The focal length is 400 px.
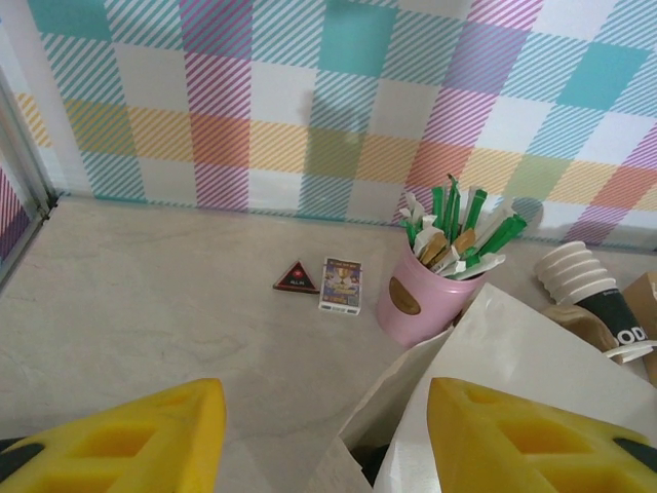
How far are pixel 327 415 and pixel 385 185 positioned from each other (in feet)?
1.256

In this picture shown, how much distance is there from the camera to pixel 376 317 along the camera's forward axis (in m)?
0.590

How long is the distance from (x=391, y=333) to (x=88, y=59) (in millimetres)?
545

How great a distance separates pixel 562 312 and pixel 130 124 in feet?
2.229

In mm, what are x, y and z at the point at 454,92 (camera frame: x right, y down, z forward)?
(187, -220, 569)

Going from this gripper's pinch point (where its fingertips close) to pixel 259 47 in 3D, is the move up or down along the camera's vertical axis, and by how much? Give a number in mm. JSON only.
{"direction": "up", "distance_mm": 294}

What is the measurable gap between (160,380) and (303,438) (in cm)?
18.4

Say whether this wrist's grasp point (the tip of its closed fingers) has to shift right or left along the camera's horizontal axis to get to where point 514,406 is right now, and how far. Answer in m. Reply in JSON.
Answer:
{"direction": "right", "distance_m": 0.035}

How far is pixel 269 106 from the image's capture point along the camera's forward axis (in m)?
0.578

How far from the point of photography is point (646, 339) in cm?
55.6

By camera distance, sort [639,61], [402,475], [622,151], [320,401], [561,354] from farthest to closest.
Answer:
[622,151] → [639,61] → [320,401] → [561,354] → [402,475]

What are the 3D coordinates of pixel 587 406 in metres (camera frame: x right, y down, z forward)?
(0.152, 0.091, 0.229)

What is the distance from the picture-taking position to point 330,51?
52.4 cm

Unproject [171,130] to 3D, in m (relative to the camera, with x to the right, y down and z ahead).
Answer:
(-0.226, -0.175, 0.601)

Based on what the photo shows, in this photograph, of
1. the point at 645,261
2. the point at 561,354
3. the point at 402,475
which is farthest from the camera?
the point at 645,261

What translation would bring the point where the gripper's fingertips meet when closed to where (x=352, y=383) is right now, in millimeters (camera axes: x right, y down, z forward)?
(38, 139, 424)

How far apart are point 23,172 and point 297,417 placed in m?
0.557

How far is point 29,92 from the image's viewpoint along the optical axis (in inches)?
21.75

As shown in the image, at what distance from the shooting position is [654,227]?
0.778 m

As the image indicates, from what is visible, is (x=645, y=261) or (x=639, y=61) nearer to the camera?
(x=639, y=61)

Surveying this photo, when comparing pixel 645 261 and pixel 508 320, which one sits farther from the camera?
pixel 645 261

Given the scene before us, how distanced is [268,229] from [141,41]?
1.049ft

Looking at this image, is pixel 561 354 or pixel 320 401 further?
pixel 320 401

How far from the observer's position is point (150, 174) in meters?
0.657

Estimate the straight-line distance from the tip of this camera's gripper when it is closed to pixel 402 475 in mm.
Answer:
135

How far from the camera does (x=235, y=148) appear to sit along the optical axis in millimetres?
627

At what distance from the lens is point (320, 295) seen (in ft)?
1.909
